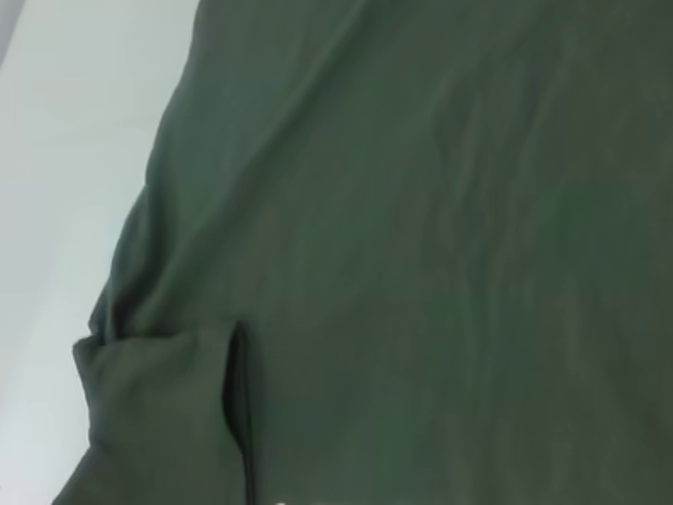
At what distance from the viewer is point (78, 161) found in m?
0.65

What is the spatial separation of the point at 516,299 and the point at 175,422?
0.559ft

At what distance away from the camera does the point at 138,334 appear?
0.50 meters

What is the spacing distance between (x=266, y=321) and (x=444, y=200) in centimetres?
10.1

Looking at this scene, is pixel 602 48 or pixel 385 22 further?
pixel 385 22

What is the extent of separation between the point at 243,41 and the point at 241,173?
0.321 ft

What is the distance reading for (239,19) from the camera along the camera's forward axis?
57.4 centimetres

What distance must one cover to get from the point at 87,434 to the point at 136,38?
267mm

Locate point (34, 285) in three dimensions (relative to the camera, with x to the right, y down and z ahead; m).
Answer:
(-0.183, 0.020, 0.626)

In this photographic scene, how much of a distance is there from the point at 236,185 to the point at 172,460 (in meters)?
0.14

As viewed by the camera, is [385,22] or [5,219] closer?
[385,22]

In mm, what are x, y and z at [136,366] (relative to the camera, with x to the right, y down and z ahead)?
(-93, 53, 475)

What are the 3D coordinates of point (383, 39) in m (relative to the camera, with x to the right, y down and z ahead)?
(0.022, -0.098, 0.474)

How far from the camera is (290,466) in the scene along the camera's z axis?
0.41 meters

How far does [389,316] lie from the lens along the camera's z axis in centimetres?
40.3

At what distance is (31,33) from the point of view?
0.79 m

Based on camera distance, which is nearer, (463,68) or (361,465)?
(361,465)

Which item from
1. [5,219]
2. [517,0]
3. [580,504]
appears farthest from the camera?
[5,219]

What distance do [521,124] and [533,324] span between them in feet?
0.28

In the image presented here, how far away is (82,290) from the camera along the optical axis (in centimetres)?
58.4

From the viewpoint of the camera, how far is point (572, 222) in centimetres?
35.9

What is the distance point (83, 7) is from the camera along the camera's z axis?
2.414 ft

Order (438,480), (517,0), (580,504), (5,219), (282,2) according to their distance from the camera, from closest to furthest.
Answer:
1. (580,504)
2. (438,480)
3. (517,0)
4. (282,2)
5. (5,219)
